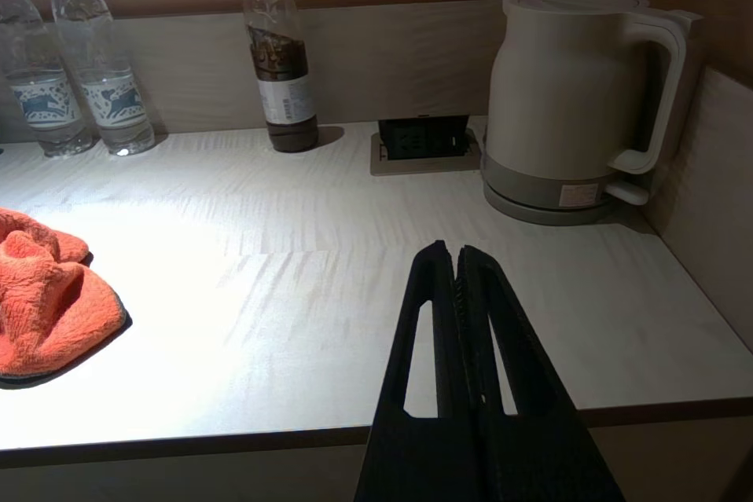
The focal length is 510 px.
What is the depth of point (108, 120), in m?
0.641
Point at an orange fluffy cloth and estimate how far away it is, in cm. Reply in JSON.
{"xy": [48, 310], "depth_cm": 36.7}
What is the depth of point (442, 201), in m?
0.542
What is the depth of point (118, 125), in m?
0.646
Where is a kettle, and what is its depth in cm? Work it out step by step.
Position in the image: (568, 80)
Opposite edges: (490, 99), (680, 121)
Apparent size = √((680 − 490)² + (121 − 99)²) = 191 px
Physical size ≈ 16.8 cm
Distance from the camera = focal length × physical size ÷ apparent size = 510 × 16.8 ÷ 191 = 44.9 cm
